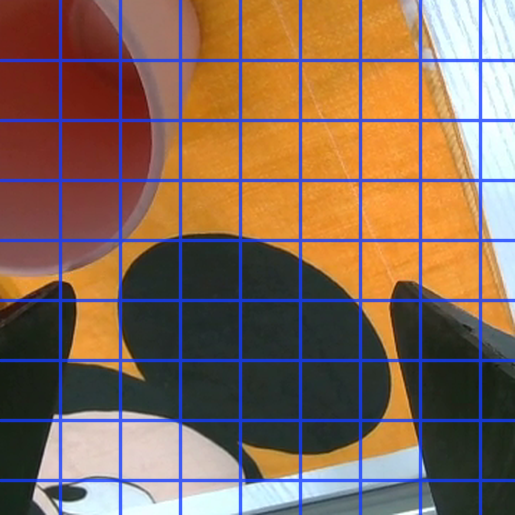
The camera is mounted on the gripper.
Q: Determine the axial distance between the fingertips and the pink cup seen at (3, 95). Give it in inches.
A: approximately 3 inches
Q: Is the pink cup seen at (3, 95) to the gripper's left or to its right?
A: left
